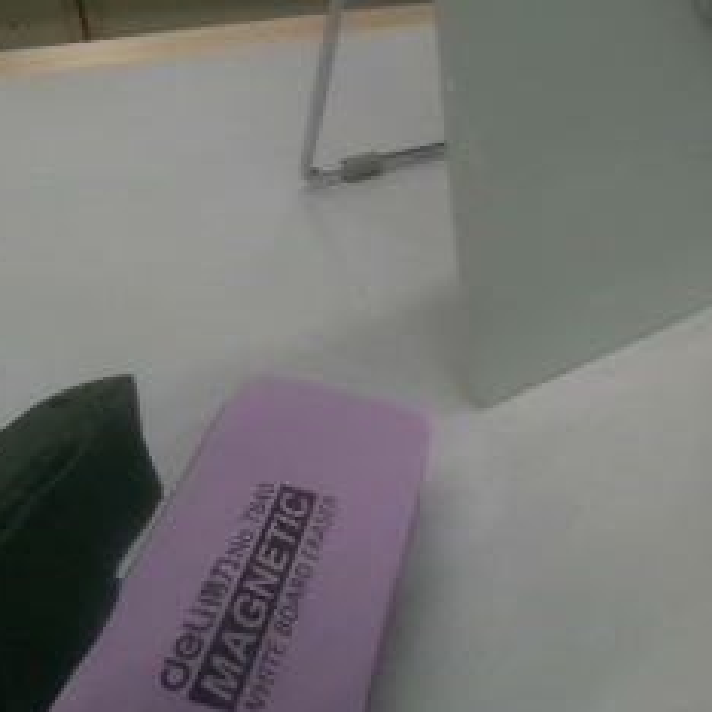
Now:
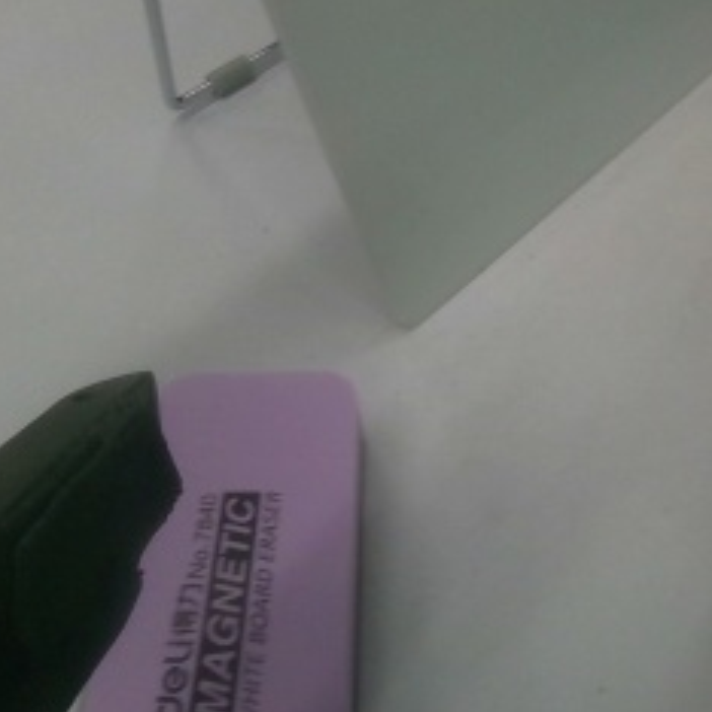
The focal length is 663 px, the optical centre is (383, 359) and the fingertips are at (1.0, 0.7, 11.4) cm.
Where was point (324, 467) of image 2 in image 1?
[385, 488]
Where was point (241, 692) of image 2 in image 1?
[254, 677]
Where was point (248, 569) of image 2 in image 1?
[290, 561]
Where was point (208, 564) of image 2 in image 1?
[250, 545]
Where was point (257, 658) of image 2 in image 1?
[277, 648]
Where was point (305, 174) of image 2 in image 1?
[411, 257]
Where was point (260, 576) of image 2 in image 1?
[299, 571]
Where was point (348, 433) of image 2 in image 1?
[414, 466]
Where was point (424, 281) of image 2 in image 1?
[508, 365]
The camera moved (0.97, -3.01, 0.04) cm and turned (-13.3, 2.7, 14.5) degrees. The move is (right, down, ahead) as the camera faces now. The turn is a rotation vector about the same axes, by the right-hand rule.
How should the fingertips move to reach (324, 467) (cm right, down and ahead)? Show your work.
Same point in image 1: (385, 488)
Lens distortion: small
Without the rotation = (385, 488) rotated by (13.3, -2.7, -14.5) degrees = (367, 333)
Disparity in y = 333 - 467 = -134 px
Pixels from centre = 333 - 359 = -26 px
Depth = (focal length × move down - pixels from centre × move ahead) / disparity = (663 × (-3.01) - (-26) × 0.04) / (-134) = (-1995.63 - (-1.04)) / (-134) = -1994.59 / (-134) = 14.9 cm
Right of the camera = (x - centre x) × depth / focal length = (324 - 383) × 14.9 / 663 = -1.3 cm
Down from the camera = (y - centre y) × depth / focal length = (467 - 359) × 14.9 / 663 = 2.4 cm
Offset = (right, down, depth) - fingertips = (-1.3, 2.4, 14.9) - (1.0, 0.7, 11.4) = (-2.3, 1.7, 3.5) cm
Would the fingertips close on that exact spot? no
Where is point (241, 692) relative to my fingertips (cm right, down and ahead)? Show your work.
Same point in image 1: (254, 677)
Lens distortion: small
Without the rotation = (254, 677) rotated by (13.3, -2.7, -14.5) degrees = (293, 530)
Disparity in y = 530 - 692 = -162 px
Pixels from centre = 530 - 359 = 171 px
Depth = (focal length × move down - pixels from centre × move ahead) / disparity = (663 × (-3.01) - 171 × 0.04) / (-162) = (-1995.63 - 6.84) / (-162) = -2002.47 / (-162) = 12.4 cm
Right of the camera = (x - centre x) × depth / focal length = (241 - 383) × 12.4 / 663 = -2.7 cm
Down from the camera = (y - centre y) × depth / focal length = (692 - 359) × 12.4 / 663 = 6.2 cm
Offset = (right, down, depth) - fingertips = (-2.7, 6.2, 12.4) - (1.0, 0.7, 11.4) = (-3.7, 5.5, 1.0) cm
Would the fingertips close on that exact spot? no
